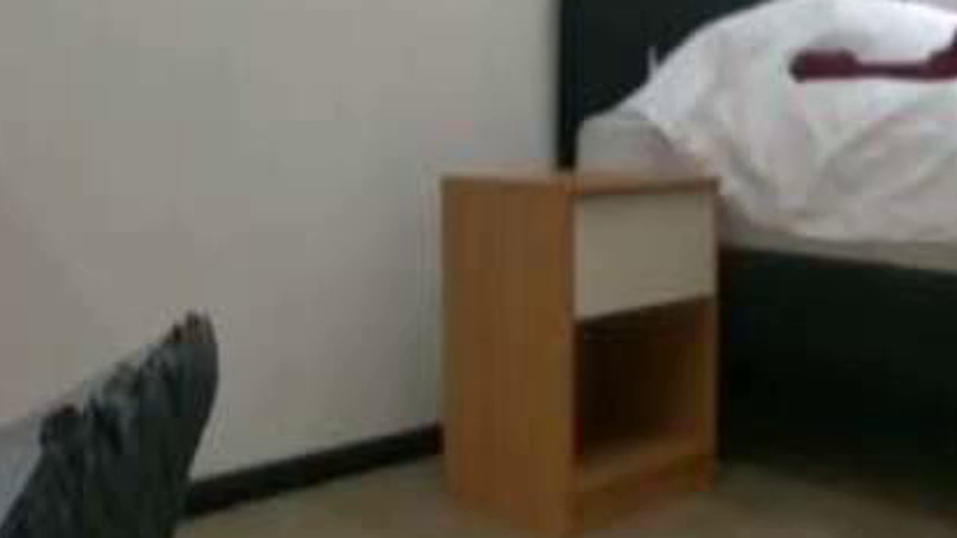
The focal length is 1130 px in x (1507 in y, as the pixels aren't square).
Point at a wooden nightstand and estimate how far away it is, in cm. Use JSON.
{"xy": [580, 277], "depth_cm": 175.1}
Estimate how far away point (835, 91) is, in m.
1.959
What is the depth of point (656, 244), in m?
1.877
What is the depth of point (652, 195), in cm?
185.7
